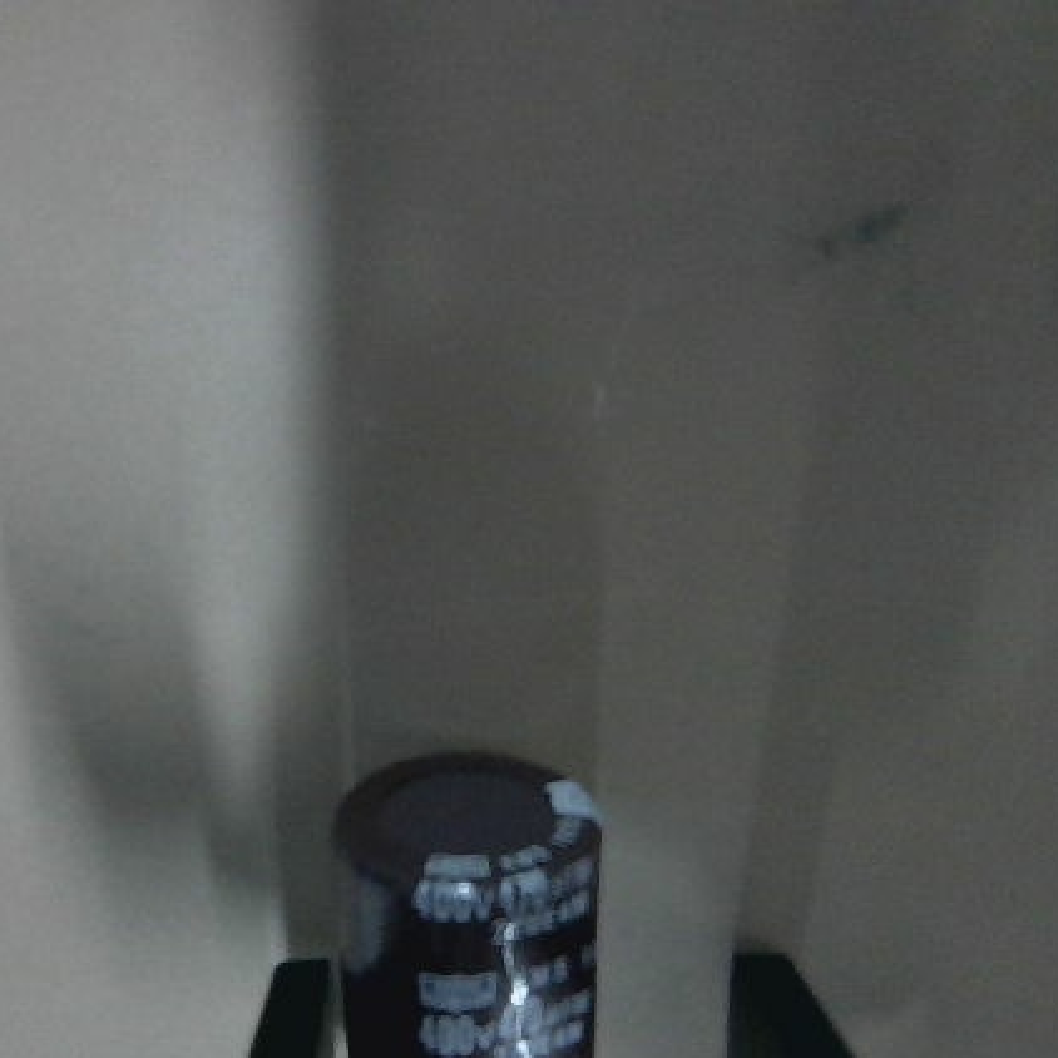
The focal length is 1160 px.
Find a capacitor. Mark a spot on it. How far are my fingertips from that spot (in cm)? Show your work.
Where the fingertips would meet: at (527, 1022), depth ~ 16.0 cm
Capacitor: at (467, 851), depth ~ 12.0 cm
Forward = object depth - fingertip depth = 12.0 - 16.0 = -4.0 cm
Right of the fingertips ~ -0.9 cm
Down from the fingertips ~ -3.2 cm
Straight-line distance = sqrt(forward**2 + right**2 + down**2) = sqrt((-4.0)**2 + (-0.9)**2 + (-3.2)**2) = 5.2 cm
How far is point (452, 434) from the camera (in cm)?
12.9
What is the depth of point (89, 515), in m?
0.136
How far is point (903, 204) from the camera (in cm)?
11.7
